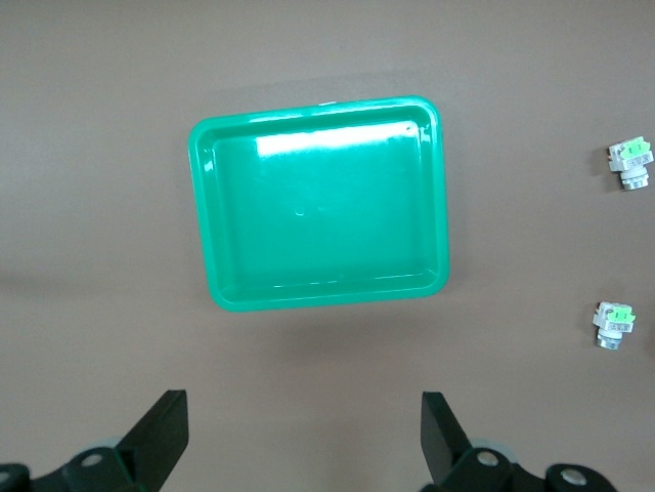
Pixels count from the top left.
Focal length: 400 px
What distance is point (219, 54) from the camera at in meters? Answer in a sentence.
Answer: The estimated depth of point (219, 54) from the camera is 0.530 m.
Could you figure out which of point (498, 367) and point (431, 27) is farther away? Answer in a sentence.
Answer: Between point (431, 27) and point (498, 367), the one that lies farther from the camera is point (498, 367).
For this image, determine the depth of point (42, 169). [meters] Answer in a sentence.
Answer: From the lens, point (42, 169) is about 0.571 m away.
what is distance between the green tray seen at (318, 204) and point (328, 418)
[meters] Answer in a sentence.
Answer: The straight-line distance between the green tray seen at (318, 204) and point (328, 418) is 0.337 m.
